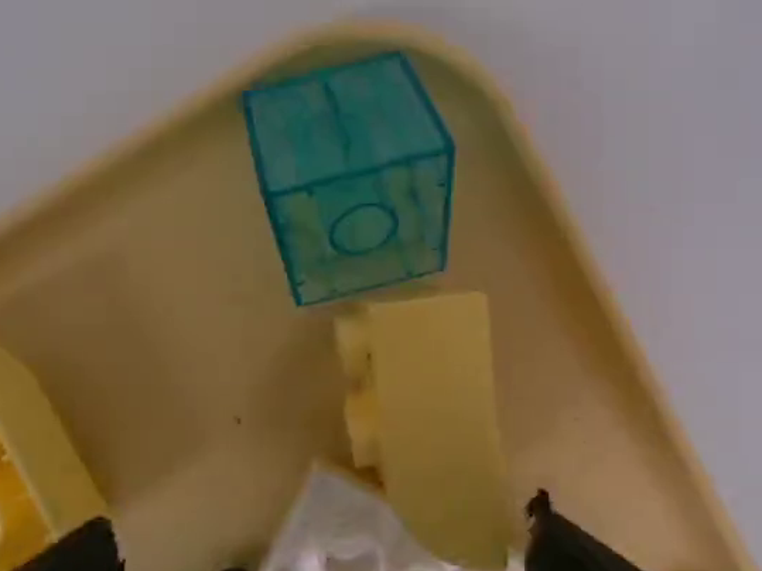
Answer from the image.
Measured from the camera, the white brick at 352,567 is eleven centimetres away.
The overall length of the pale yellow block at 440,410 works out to four centimetres.
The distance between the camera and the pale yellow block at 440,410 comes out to nine centimetres.
